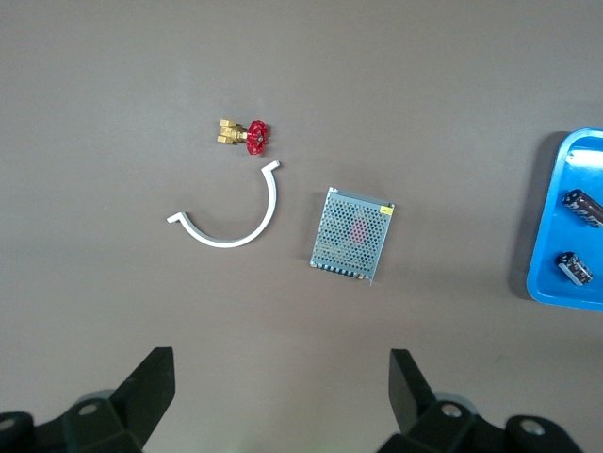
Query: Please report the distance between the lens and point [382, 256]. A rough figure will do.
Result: 59 cm
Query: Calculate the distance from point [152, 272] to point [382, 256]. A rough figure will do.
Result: 39 cm
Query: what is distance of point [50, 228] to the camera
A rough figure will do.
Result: 62 cm
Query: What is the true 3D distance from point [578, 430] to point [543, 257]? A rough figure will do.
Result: 32 cm
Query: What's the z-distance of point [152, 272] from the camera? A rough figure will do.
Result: 62 cm
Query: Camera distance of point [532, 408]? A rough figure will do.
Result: 62 cm
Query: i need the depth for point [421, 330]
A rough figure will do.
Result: 61 cm
